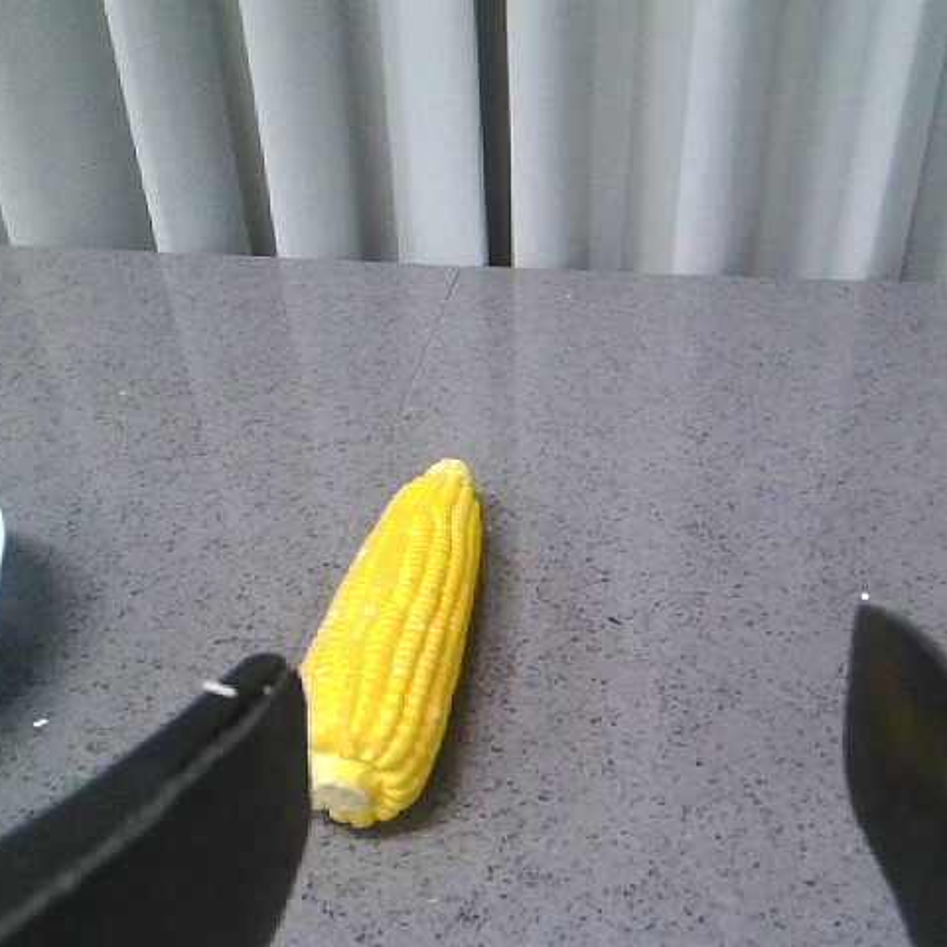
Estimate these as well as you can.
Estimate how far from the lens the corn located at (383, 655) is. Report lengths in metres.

about 0.314 metres

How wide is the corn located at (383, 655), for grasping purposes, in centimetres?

about 4.8 centimetres

